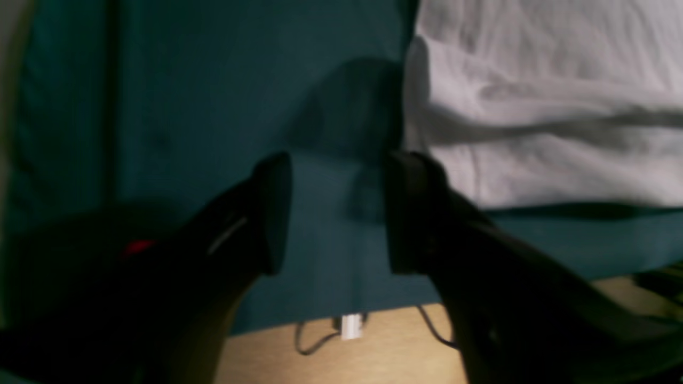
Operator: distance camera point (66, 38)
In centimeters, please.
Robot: ~11.2 centimeters
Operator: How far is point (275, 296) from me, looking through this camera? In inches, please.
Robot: ~5.9 inches
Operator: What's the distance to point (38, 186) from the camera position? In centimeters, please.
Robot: ~11.4 centimeters
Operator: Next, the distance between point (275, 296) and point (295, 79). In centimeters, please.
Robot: ~11.0 centimeters
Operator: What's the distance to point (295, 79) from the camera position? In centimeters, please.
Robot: ~14.2 centimeters
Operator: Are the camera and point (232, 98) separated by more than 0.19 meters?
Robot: no
